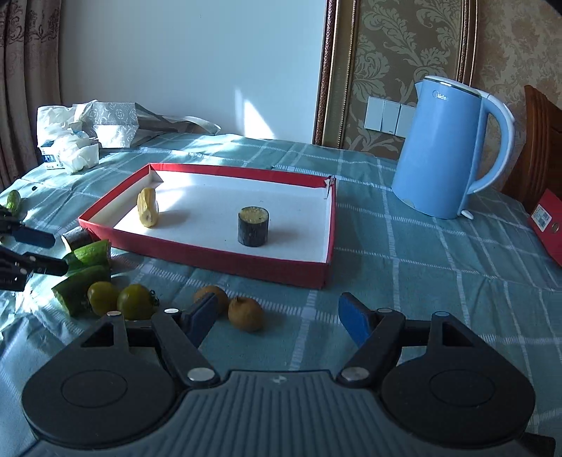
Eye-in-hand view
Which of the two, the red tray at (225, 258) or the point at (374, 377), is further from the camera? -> The red tray at (225, 258) is further away.
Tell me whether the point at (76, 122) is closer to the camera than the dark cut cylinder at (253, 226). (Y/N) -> N
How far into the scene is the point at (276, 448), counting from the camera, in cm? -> Maybe 3.5 cm.
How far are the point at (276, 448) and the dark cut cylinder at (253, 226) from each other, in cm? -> I get 25.4 cm.
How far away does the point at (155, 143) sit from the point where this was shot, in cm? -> I'd say 59.2 cm.
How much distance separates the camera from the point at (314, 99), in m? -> It's about 0.679 m away.
